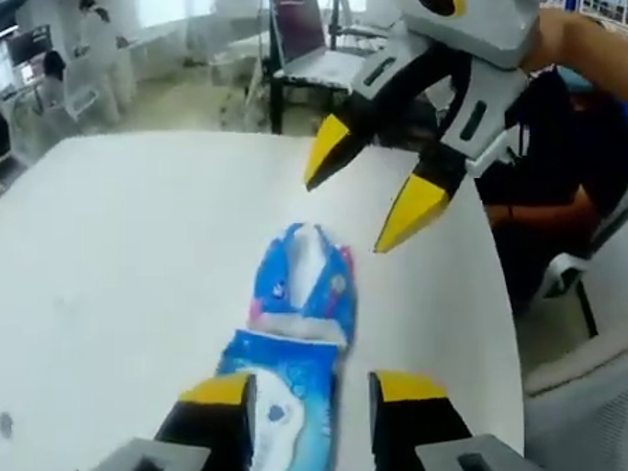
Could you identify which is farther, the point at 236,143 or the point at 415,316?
the point at 236,143

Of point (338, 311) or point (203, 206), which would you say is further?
point (203, 206)

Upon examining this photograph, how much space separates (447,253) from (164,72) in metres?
4.76

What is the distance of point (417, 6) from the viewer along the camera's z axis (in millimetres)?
114

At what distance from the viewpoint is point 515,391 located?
239 millimetres

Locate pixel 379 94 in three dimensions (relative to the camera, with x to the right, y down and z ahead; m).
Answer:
(0.039, -0.085, 0.162)

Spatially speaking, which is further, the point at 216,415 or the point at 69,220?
the point at 69,220

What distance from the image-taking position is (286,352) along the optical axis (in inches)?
9.75

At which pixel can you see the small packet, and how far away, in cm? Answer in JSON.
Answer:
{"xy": [310, 279], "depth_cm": 27.6}

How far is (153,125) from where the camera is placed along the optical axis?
2.46 m

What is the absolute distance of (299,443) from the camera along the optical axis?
0.19m

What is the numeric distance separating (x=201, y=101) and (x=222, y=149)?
108.86 inches

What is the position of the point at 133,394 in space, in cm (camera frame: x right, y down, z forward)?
(-18.6, 16.3, 23.1)

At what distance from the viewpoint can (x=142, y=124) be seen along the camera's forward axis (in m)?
2.50

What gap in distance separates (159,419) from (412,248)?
36.9 cm

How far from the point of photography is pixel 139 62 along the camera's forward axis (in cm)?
330.1

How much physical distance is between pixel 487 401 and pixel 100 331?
1.467ft

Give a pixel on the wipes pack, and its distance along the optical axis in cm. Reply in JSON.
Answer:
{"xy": [289, 436], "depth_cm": 19.4}

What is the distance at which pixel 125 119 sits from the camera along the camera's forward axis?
263.1 centimetres
